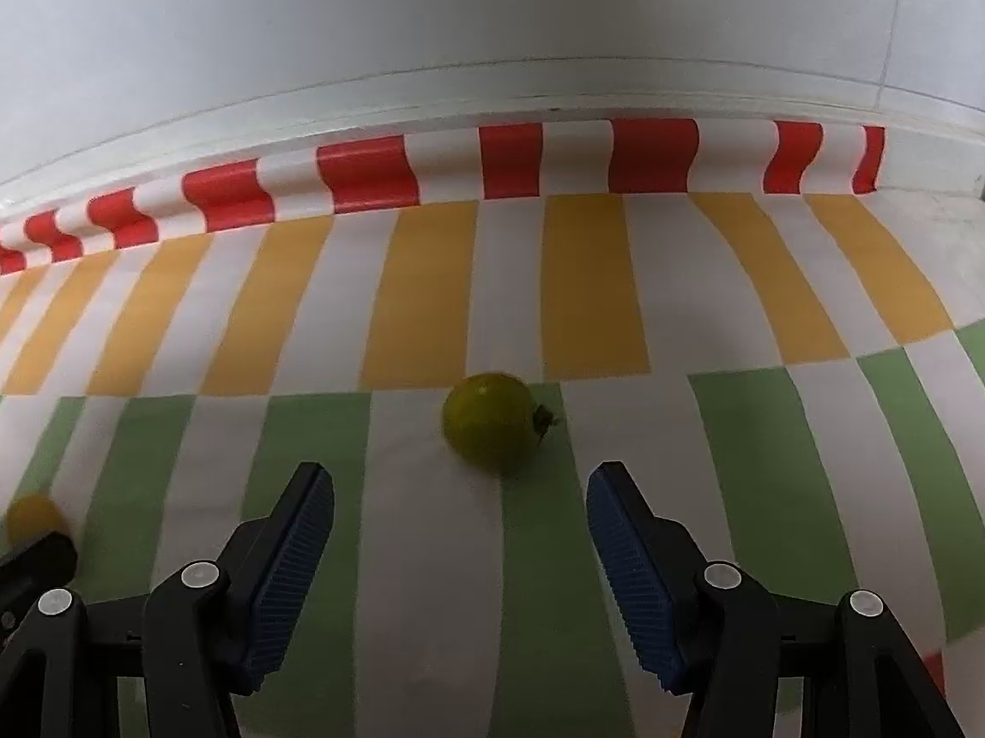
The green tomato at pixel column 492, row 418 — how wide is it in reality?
1.1 in.

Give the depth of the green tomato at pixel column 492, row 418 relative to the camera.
5.6 in.

